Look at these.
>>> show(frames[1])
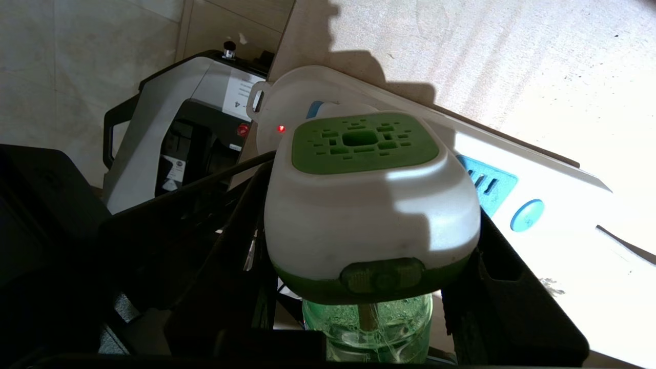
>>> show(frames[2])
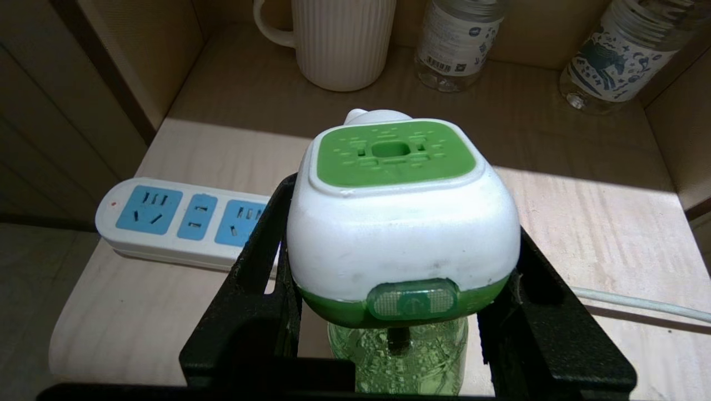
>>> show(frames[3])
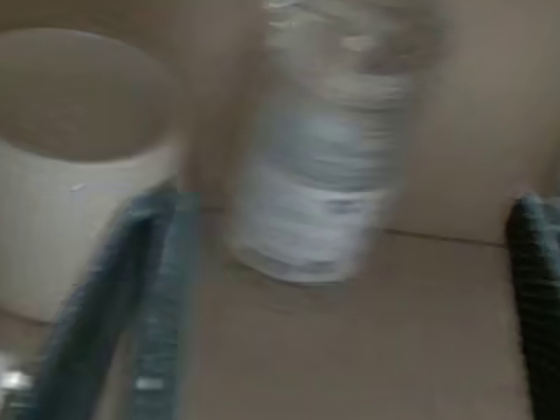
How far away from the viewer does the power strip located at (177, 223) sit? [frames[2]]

10.4 inches

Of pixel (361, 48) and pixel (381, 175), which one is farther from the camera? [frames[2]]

pixel (361, 48)

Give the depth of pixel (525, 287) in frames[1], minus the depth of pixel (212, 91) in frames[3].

-14.6 inches

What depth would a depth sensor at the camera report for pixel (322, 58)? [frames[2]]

13.3 inches

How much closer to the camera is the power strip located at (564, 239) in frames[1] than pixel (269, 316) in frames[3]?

10.5 inches

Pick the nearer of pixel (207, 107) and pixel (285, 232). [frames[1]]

pixel (285, 232)

